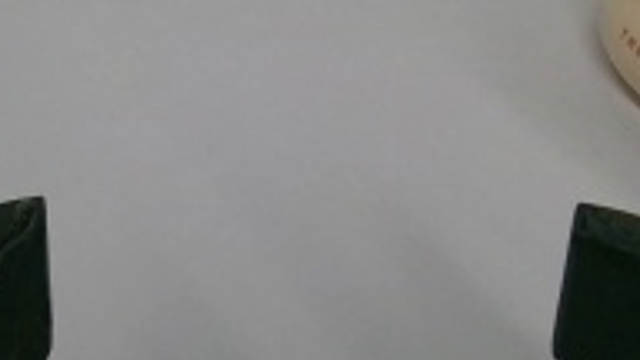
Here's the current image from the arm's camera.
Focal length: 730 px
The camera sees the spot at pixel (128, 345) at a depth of 0.184 m.
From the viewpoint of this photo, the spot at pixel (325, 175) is 0.225 m away.
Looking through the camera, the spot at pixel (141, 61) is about 0.256 m away.
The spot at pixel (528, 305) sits 0.200 m from the camera.
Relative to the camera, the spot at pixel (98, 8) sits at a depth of 0.275 m.
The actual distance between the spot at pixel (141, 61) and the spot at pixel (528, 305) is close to 0.152 m.
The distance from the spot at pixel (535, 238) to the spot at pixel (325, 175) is 0.063 m.
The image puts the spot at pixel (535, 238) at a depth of 0.214 m.
